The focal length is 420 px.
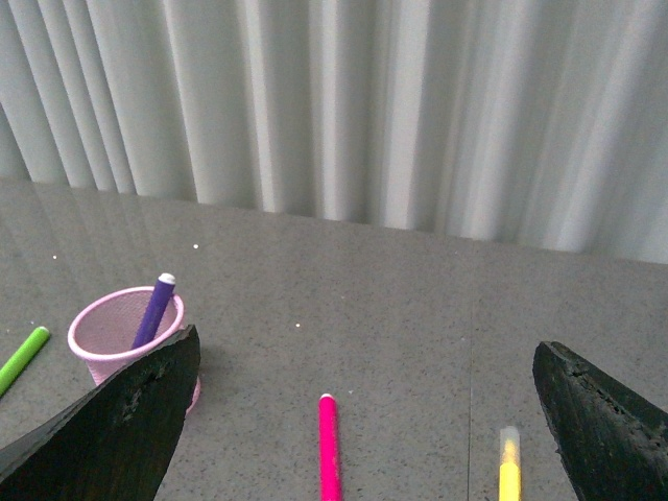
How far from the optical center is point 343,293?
53.0 cm

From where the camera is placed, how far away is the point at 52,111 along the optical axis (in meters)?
0.762

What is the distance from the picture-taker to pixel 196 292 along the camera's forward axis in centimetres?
53.3

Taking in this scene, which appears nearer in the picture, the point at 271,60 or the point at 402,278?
the point at 402,278

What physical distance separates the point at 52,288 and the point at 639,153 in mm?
807

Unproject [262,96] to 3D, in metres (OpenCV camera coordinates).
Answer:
(-0.111, -0.247, 0.643)

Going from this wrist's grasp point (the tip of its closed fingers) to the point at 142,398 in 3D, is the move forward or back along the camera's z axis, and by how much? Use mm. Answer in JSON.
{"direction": "back", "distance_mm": 26}

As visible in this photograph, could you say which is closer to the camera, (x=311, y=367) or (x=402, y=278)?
(x=311, y=367)

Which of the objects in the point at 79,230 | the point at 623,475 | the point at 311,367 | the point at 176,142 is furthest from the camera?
the point at 176,142

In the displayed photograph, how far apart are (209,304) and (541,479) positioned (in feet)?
1.266

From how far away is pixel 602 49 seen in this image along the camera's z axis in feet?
1.678

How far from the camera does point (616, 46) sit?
1.653ft

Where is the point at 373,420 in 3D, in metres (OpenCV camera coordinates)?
(0.035, 0.147, 0.370)

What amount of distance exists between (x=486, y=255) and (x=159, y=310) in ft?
1.519

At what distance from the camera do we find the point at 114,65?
0.666m

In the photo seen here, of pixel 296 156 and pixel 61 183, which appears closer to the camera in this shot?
pixel 296 156

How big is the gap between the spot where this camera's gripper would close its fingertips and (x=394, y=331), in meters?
0.380

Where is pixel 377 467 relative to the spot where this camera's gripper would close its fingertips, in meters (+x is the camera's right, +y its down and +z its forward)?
(0.027, 0.147, 0.232)

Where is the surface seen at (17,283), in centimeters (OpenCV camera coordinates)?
(-42.6, 3.7, 55.3)

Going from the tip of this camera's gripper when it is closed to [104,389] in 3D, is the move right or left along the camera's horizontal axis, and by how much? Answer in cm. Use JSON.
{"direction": "left", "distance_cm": 4.9}

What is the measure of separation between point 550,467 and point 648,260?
43.2cm

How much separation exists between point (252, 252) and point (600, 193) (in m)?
0.507

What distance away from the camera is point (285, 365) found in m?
0.425

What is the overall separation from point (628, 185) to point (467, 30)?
0.313 metres

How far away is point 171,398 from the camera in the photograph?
86 mm

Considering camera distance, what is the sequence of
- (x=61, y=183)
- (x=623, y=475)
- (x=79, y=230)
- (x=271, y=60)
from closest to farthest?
(x=623, y=475) → (x=271, y=60) → (x=79, y=230) → (x=61, y=183)

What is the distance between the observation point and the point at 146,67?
68.3 centimetres
